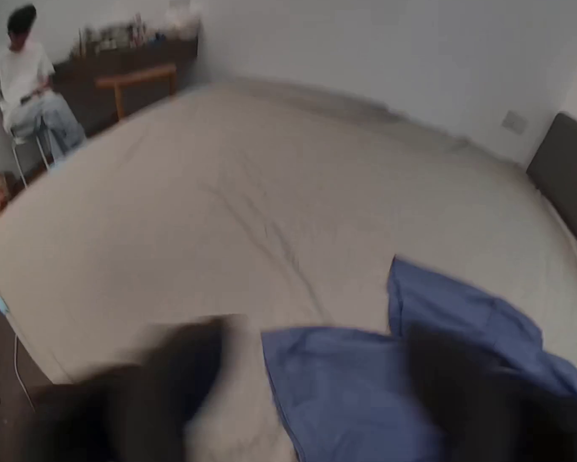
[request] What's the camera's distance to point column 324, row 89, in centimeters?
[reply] 117.5 centimeters.
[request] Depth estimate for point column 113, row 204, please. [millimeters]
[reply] 415 millimeters.
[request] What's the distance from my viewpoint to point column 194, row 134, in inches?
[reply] 25.2 inches.
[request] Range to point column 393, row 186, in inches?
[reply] 22.2 inches.
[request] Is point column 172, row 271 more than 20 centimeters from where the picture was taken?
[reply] Yes.
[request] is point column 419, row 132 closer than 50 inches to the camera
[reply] Yes.
